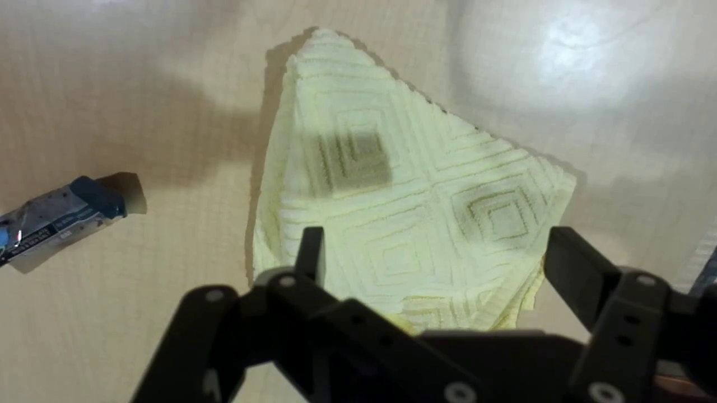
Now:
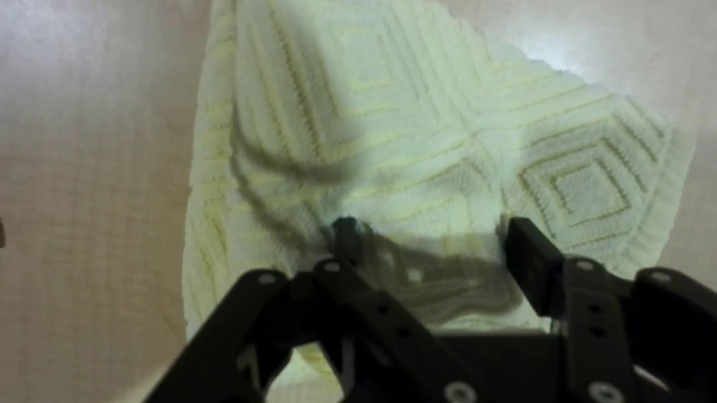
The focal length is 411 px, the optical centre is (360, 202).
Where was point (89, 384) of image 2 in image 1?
hidden
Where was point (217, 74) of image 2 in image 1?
[283, 133]
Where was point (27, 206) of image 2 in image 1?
[160, 190]
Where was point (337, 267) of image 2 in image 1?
on the gripper
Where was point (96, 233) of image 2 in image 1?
[200, 209]
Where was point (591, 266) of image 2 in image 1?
on the gripper
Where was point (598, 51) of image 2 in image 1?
[532, 118]
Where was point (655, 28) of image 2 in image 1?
[573, 106]
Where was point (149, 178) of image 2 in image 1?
[234, 179]
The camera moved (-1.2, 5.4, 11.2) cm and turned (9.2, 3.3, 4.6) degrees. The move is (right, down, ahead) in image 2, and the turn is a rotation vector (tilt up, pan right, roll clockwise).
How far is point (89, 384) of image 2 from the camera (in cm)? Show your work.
Match in image 1: hidden, so can't triangulate
Depth ≈ 22.5 cm
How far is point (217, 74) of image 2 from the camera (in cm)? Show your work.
Match in image 1: (283, 133)
Lens distortion: small
Without the rotation = (283, 133) rotated by (-9.2, -3.3, -4.6) degrees = (257, 206)
Shift in y = 206 − 74 = 132 px
Pixels from centre = 206 − 202 = 4 px
Depth = (focal length × move down − pixels from centre × move ahead) ÷ shift = (411 × 5.4 − 4 × 11.2) ÷ 132 = (2219.4 − 44.8) ÷ 132 = 2174.6 ÷ 132 = 16.5 cm
